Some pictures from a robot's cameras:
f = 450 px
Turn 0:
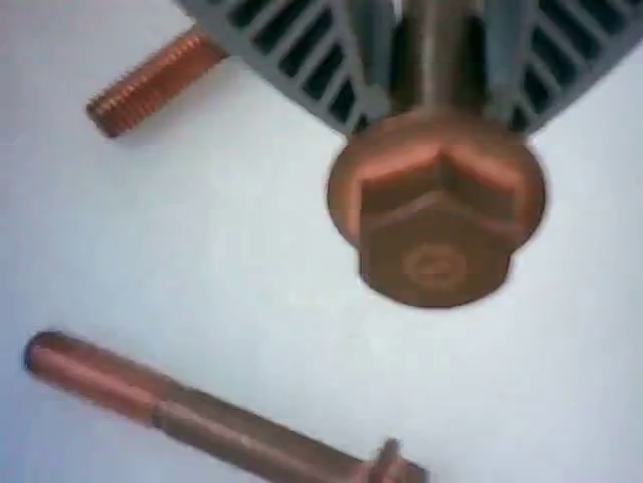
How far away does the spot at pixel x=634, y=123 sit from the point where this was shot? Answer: About 7.6 in.
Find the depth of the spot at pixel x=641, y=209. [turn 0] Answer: About 8.2 in.
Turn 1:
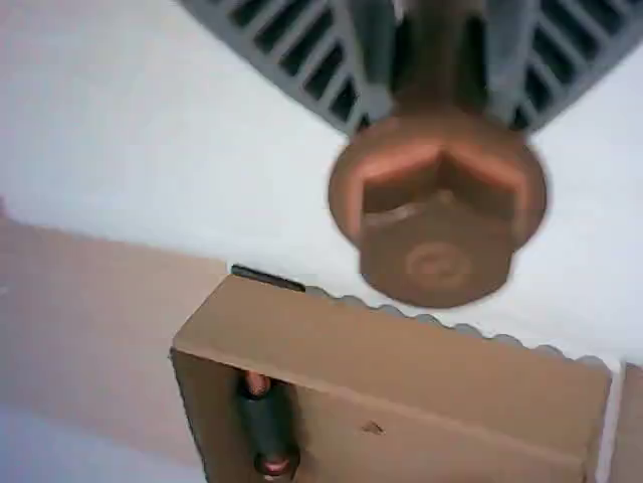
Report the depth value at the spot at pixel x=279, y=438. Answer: About 9.1 in.
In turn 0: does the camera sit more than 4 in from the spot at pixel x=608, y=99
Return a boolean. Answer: True
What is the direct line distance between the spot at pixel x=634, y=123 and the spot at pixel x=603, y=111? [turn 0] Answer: About 0.6 in.
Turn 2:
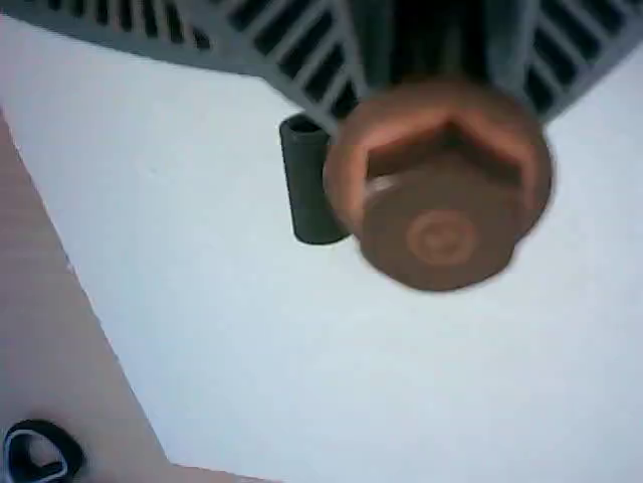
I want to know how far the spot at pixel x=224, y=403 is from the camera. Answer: About 7.8 in.
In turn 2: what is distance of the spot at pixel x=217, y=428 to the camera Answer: About 7.8 in.
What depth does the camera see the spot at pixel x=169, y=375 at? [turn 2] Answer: About 7.7 in.
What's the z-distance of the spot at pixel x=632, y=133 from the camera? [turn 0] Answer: About 7.6 in.
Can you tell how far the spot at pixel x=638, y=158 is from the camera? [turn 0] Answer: About 7.8 in.
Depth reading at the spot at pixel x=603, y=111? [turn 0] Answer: About 7.5 in.
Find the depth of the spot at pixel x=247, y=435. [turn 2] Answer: About 7.9 in.
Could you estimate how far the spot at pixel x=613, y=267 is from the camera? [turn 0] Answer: About 8.7 in.
